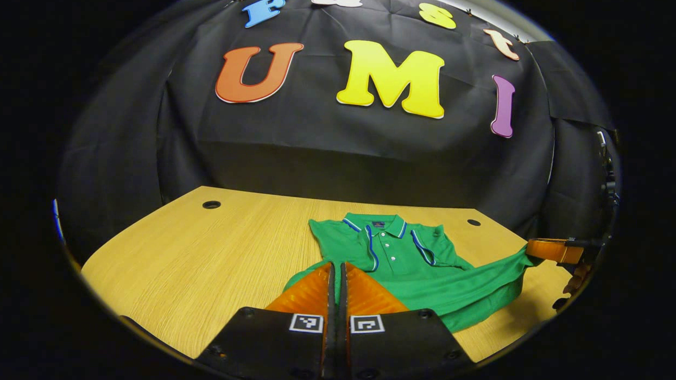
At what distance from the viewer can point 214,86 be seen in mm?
402

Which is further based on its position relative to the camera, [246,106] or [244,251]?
[246,106]

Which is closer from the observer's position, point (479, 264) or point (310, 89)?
point (479, 264)

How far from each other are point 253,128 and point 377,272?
53.4 centimetres

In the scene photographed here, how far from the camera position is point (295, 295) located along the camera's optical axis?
0.09m

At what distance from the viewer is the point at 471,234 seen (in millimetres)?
372

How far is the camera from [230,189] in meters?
0.54

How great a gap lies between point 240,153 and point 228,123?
0.13 metres

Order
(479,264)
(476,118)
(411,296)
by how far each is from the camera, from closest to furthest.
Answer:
(411,296)
(479,264)
(476,118)

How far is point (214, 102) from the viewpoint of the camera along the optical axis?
42.3cm

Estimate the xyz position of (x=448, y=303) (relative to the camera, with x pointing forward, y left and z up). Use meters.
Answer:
(0.164, -0.163, -0.191)

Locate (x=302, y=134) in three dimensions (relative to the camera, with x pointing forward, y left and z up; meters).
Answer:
(0.471, 0.102, 0.182)

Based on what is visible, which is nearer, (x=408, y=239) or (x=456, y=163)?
(x=408, y=239)

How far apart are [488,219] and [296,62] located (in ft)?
3.03

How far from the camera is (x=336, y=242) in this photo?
333 mm

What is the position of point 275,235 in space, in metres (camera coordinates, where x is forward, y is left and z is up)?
(0.346, 0.136, -0.111)

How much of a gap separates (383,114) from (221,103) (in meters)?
0.54

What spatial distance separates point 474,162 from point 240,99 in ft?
2.77

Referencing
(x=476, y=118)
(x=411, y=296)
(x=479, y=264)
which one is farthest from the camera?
(x=476, y=118)

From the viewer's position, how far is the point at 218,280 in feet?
0.63

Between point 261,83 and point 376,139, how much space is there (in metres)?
0.42

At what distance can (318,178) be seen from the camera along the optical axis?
0.52 metres

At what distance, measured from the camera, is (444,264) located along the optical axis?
26.7 centimetres
